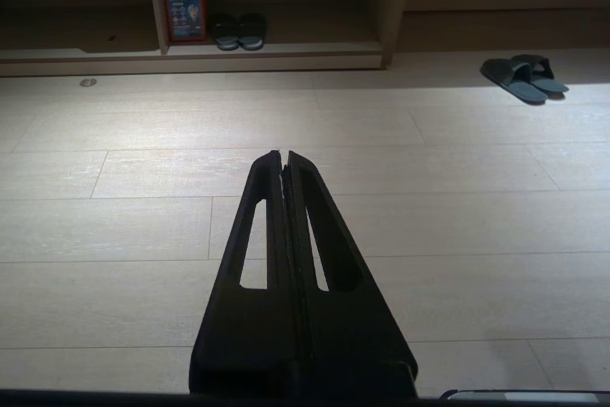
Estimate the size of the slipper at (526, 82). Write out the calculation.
Real span ≈ 23.4 cm
Opposite edges: (489, 59), (547, 95)
Apparent span = √((547 − 489)² + (95 − 59)²) = 68 px
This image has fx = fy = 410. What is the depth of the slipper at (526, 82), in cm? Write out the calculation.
Depth = focal length × real span ÷ apparent span = 410 × 23.4 ÷ 68 = 141.1 cm
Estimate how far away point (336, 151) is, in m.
1.19
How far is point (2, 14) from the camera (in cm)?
176.1
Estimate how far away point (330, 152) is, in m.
1.19
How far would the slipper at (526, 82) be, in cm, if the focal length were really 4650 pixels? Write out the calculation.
Depth = focal length × real span ÷ apparent span = 4650 × 23.4 ÷ 68 = 1600.1 cm
